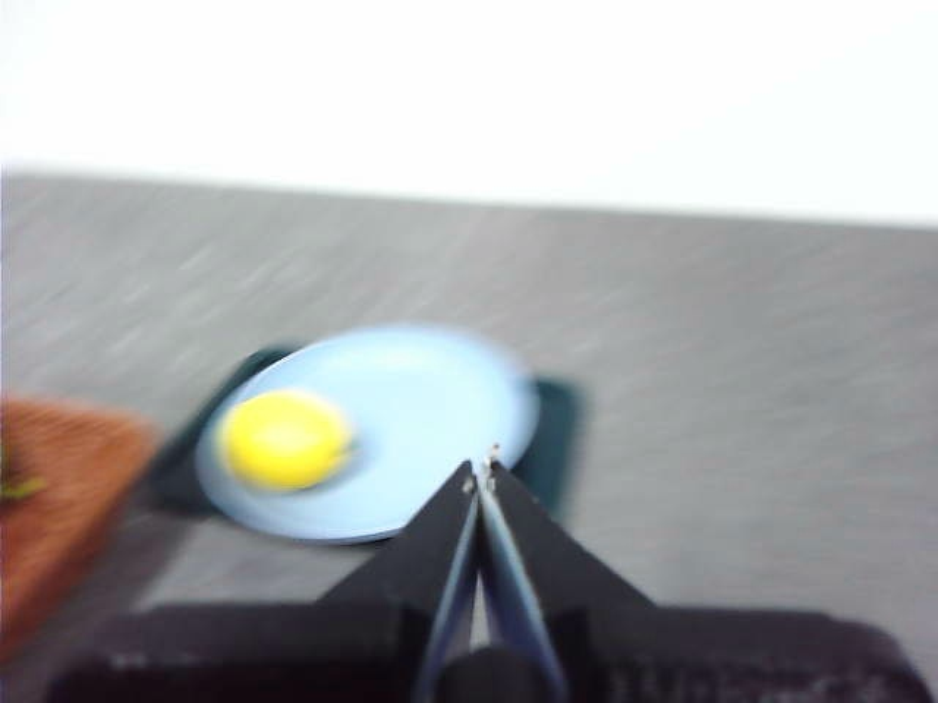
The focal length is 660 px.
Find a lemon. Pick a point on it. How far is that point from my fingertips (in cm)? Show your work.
Where the fingertips would meet: at (479, 477), depth ≈ 13.4 cm
Lemon: at (285, 440), depth ≈ 37.3 cm
Ahead = object depth - fingertip depth = 37.3 - 13.4 = 23.9 cm
Right of the fingertips ≈ -11.0 cm
Down from the fingertips ≈ 2.5 cm
Distance = √(ahead² + right² + down²) = √(23.9² + (-11.0)² + 2.5²) = 26.4 cm
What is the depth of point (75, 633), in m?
0.34
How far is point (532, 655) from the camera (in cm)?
7.9
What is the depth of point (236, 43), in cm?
73.9
